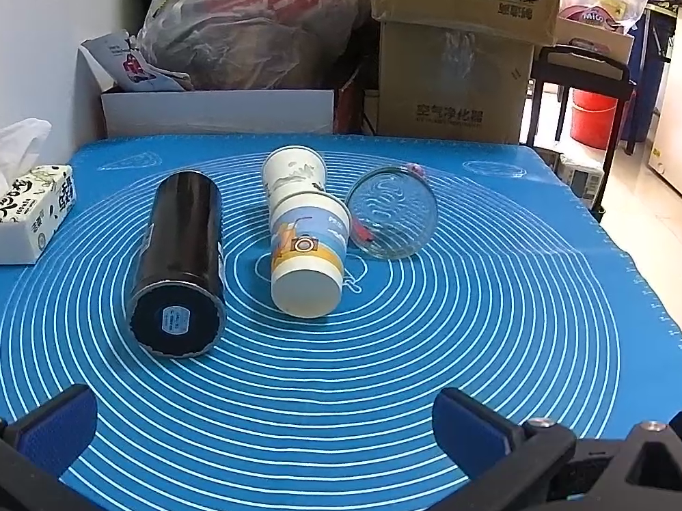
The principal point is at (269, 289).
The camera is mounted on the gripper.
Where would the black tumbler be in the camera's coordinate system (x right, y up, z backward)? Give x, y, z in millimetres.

(-63, -23, -338)

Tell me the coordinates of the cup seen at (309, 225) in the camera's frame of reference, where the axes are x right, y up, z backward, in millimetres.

(30, 33, -394)

